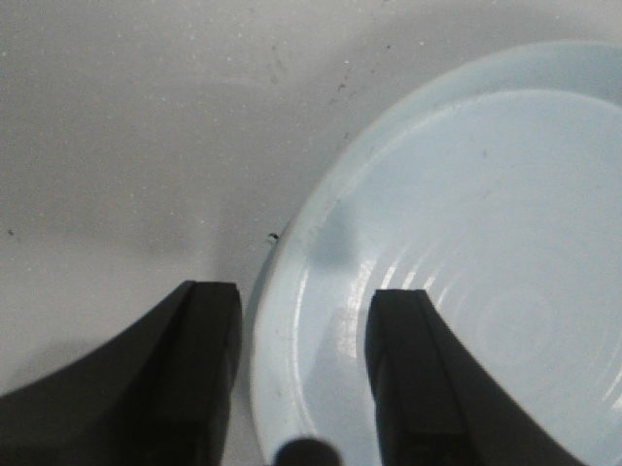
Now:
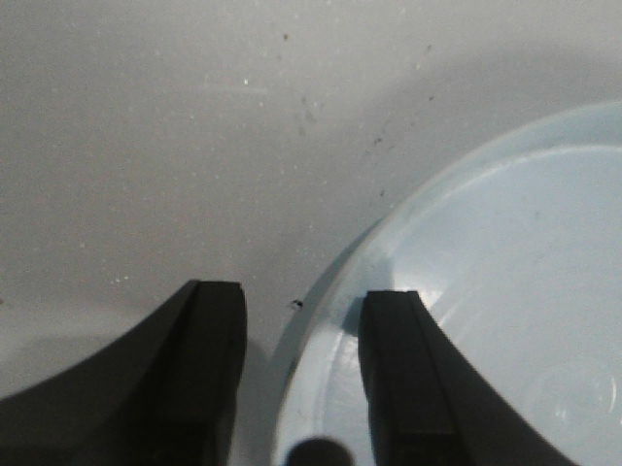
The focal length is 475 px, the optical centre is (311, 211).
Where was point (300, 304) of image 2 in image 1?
[276, 236]
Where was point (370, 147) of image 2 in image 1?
[335, 92]
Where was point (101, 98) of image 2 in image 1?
[90, 47]
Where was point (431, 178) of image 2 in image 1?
[390, 120]
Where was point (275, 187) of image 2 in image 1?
[250, 130]
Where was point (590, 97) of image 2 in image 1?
[532, 46]
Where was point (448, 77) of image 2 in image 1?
[404, 27]
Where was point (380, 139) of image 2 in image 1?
[344, 85]
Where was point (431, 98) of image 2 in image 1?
[388, 47]
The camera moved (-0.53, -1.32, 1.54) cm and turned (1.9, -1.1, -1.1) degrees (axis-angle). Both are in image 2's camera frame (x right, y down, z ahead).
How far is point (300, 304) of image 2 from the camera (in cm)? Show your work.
In image 1: (276, 236)
Lens distortion: small
With the camera's turn undone = (276, 236) rotated by (-1.9, 1.1, 1.1) degrees = (284, 251)
Disparity in y = 251 − 304 = -53 px
Pixels from centre = 251 − 211 = 40 px
Depth = (focal length × move down − pixels from centre × move ahead) ÷ disparity = (475 × (-1.32) − 40 × 1.54) ÷ (-53) = (-627 − 61.6) ÷ (-53) = -688.6 ÷ (-53) = 13.0 cm
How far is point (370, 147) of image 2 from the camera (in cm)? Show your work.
In image 1: (335, 92)
Lens distortion: small
With the camera's turn undone = (335, 92) rotated by (-1.9, 1.1, 1.1) degrees = (346, 109)
Disparity in y = 109 − 147 = -38 px
Pixels from centre = 109 − 211 = -102 px
Depth = (focal length × move down − pixels from centre × move ahead) ÷ disparity = (475 × (-1.32) − (-102) × 1.54) ÷ (-38) = (-627 − (-157.08)) ÷ (-38) = -469.92 ÷ (-38) = 12.4 cm
